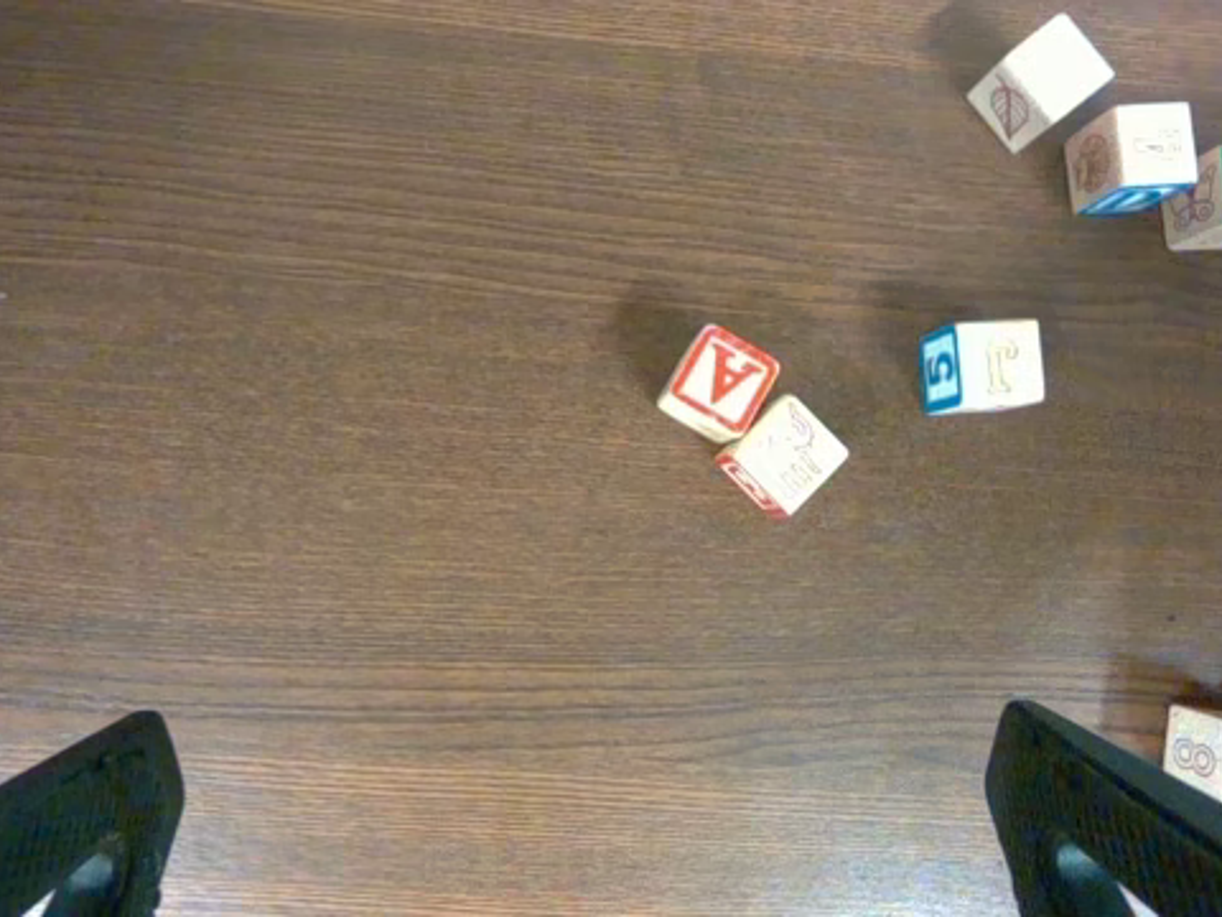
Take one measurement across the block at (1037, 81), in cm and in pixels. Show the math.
Real size ≈ 3.0 cm
Edge pixels: (1014, 52), (1065, 115)
Apparent size = √((1065 − 1014)² + (115 − 52)²) = 81 px
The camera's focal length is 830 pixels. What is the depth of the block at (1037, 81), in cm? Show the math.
Depth = focal length × real size ÷ apparent size = 830 × 3.0 ÷ 81 = 30.7 cm
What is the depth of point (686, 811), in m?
0.304
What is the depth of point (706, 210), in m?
0.323
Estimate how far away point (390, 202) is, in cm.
31.6
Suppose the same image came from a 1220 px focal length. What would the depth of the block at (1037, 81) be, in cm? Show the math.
Depth = focal length × real size ÷ apparent size = 1220 × 3.0 ÷ 81 = 45.2 cm
